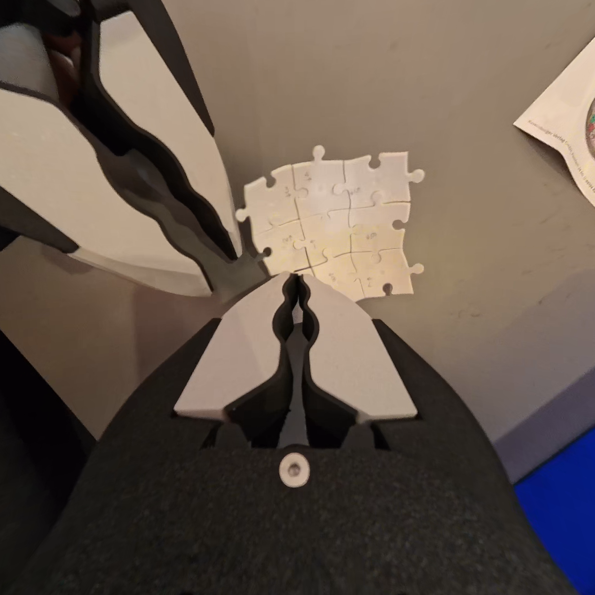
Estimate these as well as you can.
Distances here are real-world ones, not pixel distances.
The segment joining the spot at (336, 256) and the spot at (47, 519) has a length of 222mm.
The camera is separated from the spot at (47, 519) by 142mm.
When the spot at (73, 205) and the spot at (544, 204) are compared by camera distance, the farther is the spot at (544, 204).
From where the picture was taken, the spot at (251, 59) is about 145mm away.
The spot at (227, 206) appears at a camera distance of 118mm.
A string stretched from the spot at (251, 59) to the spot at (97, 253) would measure 144mm.
